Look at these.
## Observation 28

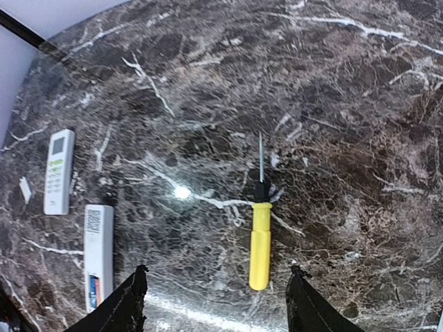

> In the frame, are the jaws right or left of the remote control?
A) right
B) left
A
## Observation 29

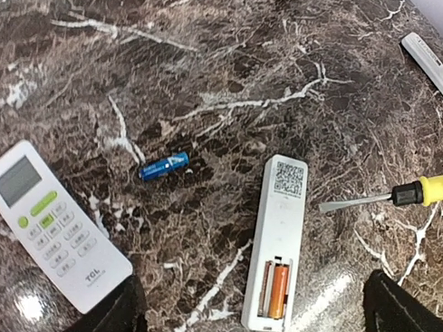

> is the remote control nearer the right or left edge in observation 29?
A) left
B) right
A
